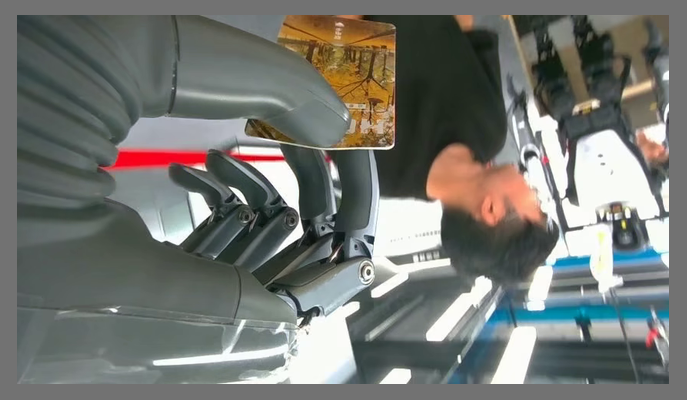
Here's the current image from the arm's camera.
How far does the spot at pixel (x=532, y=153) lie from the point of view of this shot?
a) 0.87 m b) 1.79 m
b) 1.79 m
